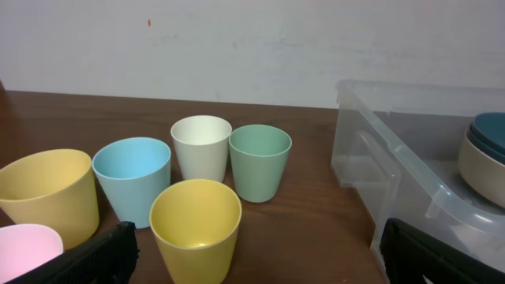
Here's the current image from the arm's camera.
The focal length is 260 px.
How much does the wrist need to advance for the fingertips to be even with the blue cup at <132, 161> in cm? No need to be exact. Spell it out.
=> nineteen centimetres
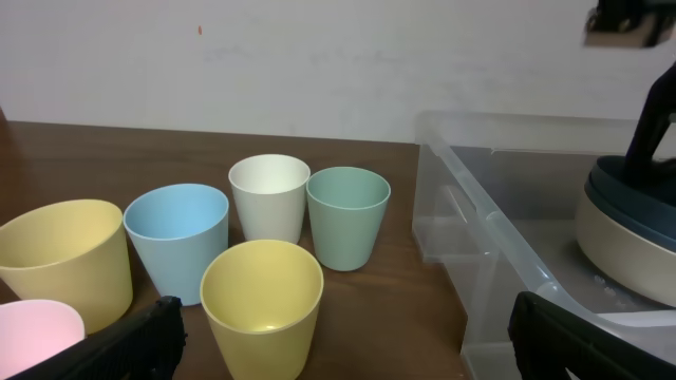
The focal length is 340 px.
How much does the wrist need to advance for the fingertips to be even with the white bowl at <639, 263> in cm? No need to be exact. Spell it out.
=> sixteen centimetres
